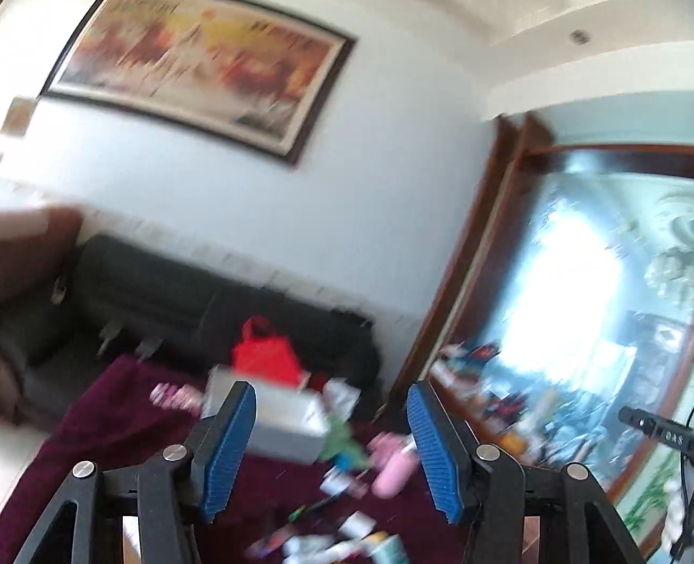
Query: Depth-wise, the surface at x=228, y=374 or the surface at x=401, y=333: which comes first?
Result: the surface at x=228, y=374
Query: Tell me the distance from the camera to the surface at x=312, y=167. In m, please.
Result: roughly 1.77 metres
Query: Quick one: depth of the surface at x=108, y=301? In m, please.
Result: roughly 1.30 metres
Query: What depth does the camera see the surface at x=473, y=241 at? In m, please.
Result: roughly 1.85 metres
